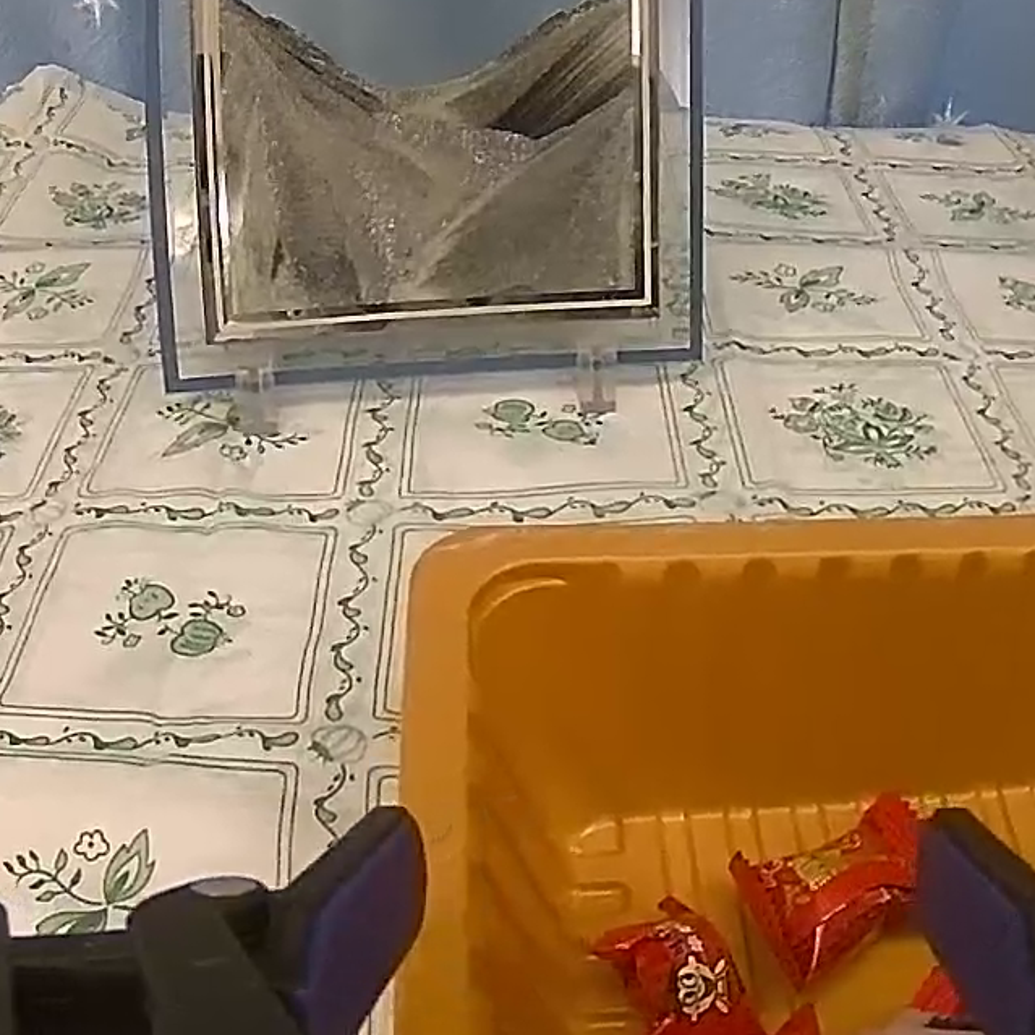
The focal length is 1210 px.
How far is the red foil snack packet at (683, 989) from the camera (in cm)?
23.1
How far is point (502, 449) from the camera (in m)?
0.367
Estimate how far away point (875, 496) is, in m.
0.363
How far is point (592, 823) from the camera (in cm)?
26.7
